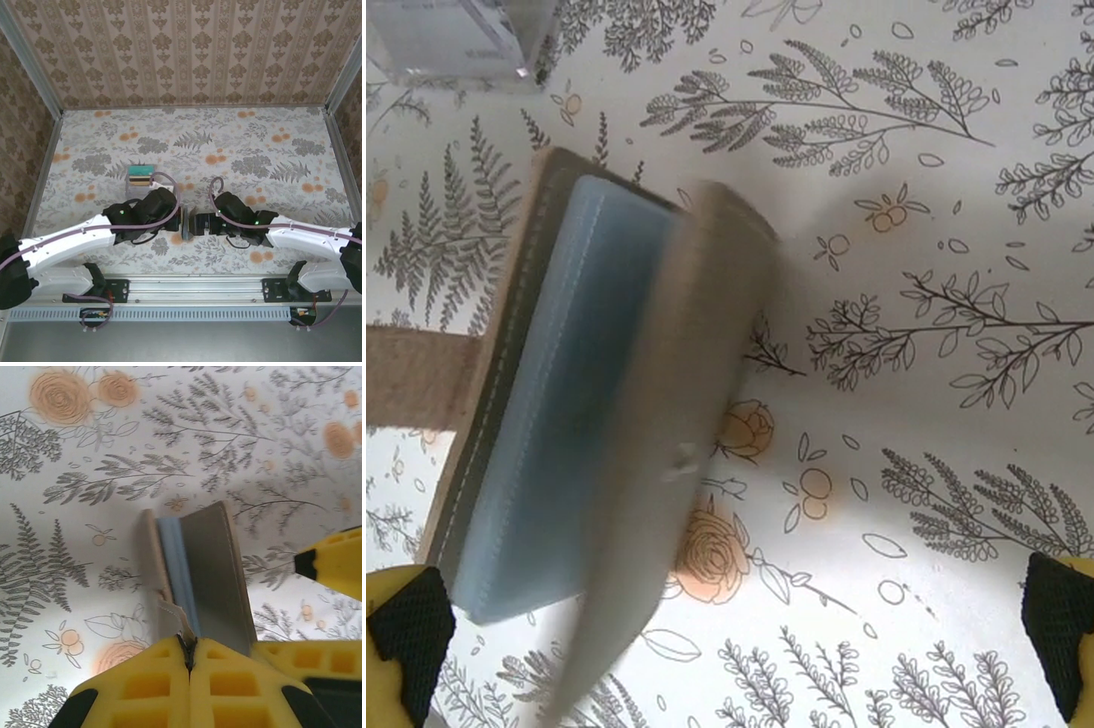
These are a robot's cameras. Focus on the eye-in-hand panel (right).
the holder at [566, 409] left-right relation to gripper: left
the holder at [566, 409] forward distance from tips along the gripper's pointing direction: 1.6 inches
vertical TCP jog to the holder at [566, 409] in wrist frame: 0.4 inches up
